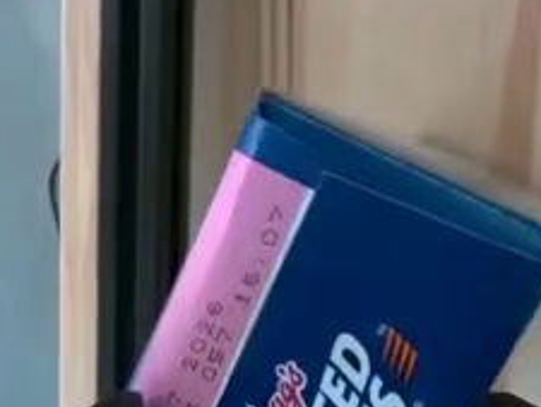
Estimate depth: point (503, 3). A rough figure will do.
around 8 inches

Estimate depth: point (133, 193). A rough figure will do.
around 9 inches

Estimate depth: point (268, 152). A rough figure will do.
around 4 inches

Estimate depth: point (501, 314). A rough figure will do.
around 4 inches

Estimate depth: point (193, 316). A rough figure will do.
around 4 inches

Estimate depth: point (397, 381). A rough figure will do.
around 4 inches

